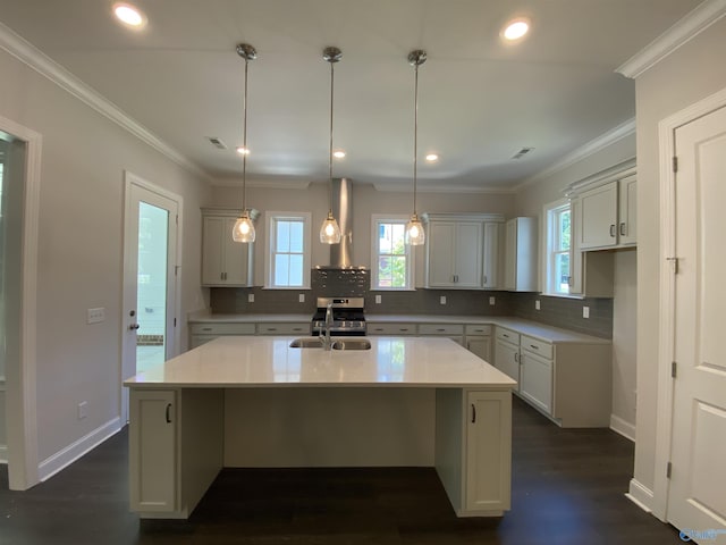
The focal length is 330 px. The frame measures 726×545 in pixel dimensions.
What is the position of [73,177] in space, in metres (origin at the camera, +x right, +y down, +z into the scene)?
(-2.17, -0.71, 2.49)

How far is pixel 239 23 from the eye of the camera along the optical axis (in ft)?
6.06

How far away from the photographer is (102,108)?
271 centimetres

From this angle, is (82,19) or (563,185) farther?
(563,185)

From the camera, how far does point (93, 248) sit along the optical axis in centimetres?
269

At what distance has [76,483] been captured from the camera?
2.22 metres

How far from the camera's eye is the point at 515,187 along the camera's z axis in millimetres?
5000

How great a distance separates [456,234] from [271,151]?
8.76ft

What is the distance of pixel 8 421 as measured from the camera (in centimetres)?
212

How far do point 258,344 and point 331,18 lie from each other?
2.23 m

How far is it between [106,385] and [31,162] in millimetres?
1792

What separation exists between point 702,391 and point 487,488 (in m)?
1.24

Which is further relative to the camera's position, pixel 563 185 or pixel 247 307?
pixel 247 307

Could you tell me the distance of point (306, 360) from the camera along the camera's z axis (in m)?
2.22

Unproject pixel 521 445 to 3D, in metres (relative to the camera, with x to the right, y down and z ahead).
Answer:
(1.35, 1.47, 2.83)

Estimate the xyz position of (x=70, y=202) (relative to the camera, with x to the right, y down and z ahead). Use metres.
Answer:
(-2.17, -0.52, 2.47)

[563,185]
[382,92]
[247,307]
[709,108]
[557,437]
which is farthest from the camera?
[247,307]

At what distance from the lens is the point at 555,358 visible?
125 inches

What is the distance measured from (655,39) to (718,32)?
28 cm

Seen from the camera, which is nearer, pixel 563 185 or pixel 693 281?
pixel 693 281

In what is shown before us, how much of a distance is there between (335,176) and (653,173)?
3446mm

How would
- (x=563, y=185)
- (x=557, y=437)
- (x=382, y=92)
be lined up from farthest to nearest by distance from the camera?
(x=563, y=185) → (x=557, y=437) → (x=382, y=92)

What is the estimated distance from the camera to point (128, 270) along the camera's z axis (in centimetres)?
307
